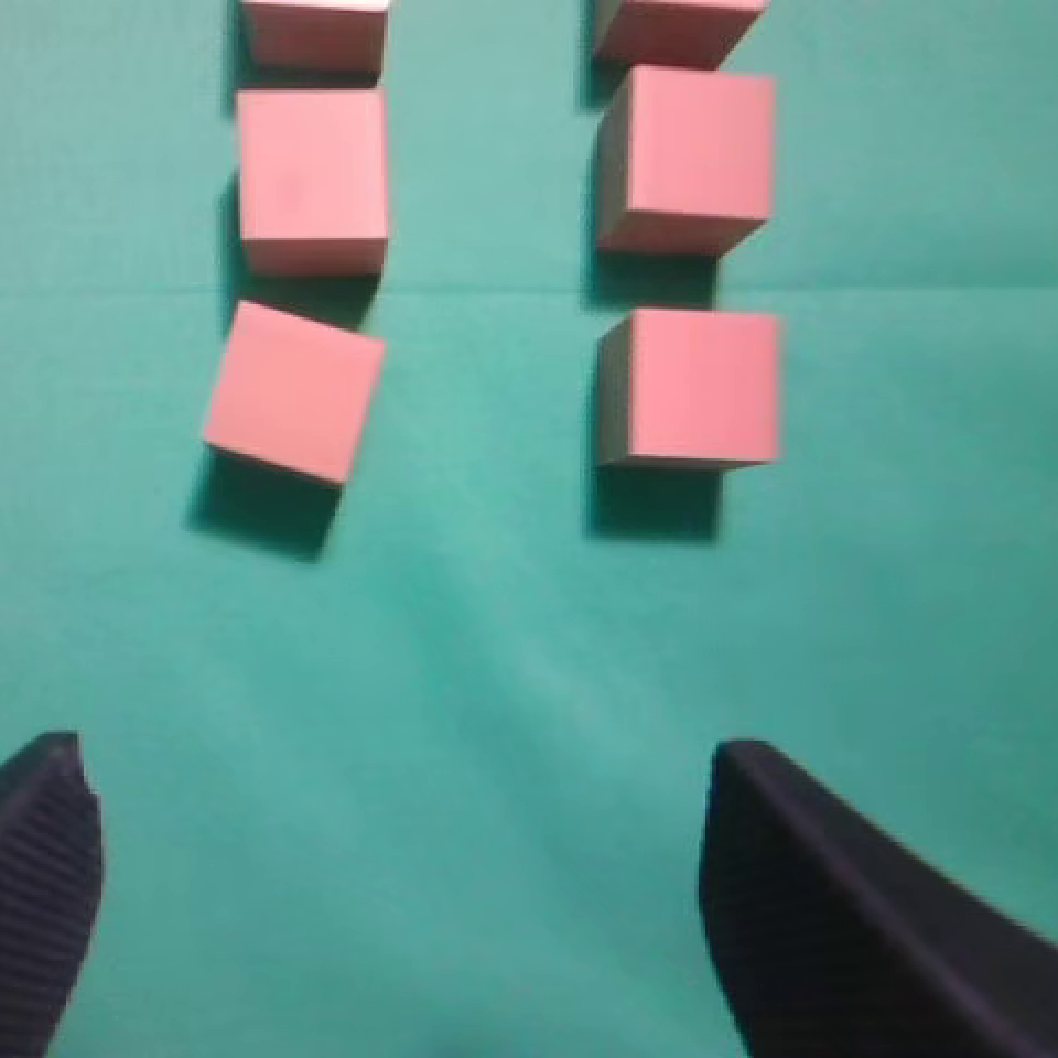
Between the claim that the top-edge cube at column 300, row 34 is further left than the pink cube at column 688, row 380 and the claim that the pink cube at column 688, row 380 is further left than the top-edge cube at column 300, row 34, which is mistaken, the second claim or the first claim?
the second claim

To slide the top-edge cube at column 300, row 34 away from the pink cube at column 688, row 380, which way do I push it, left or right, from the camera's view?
left

